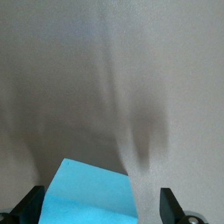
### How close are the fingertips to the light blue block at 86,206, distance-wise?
about 4.8 centimetres

